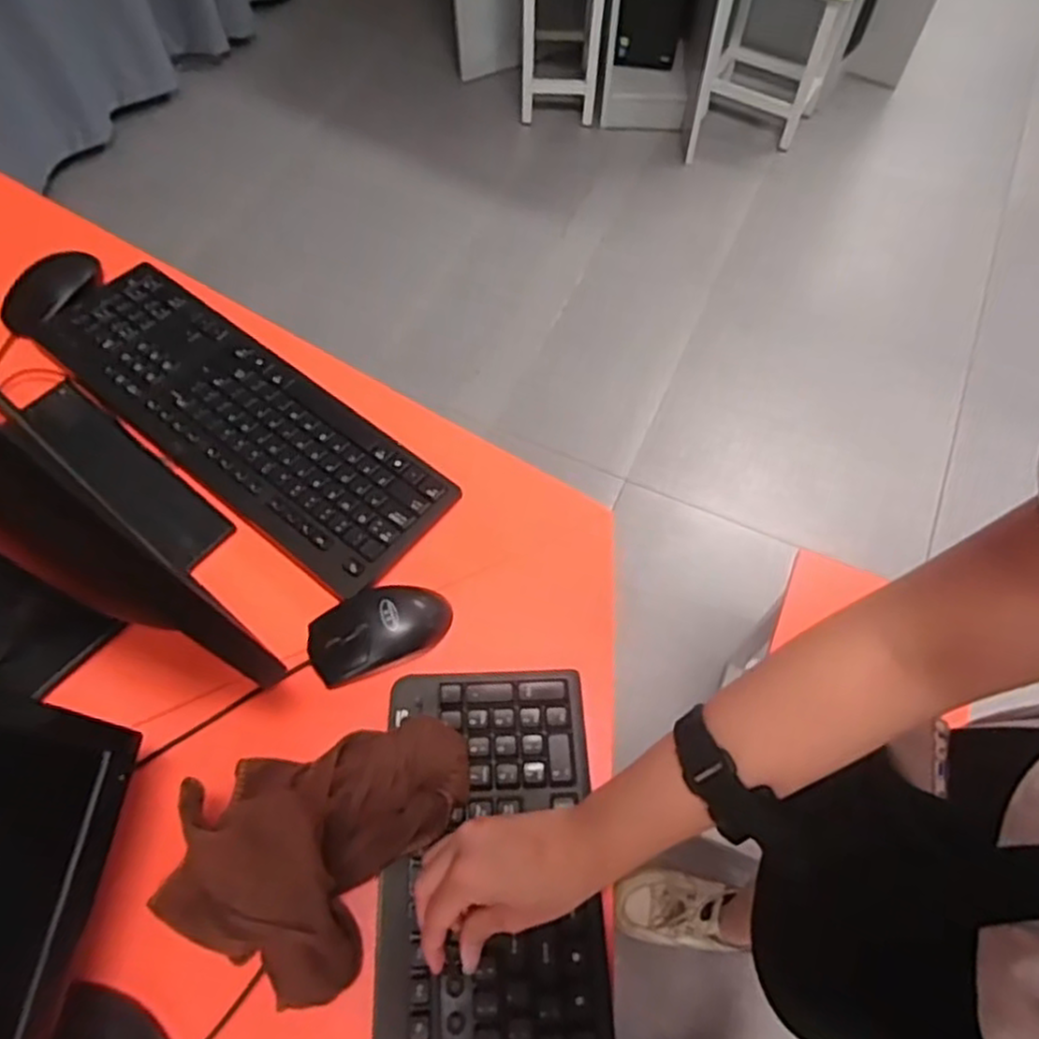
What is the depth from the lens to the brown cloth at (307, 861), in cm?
47.3
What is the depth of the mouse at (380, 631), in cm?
55.3
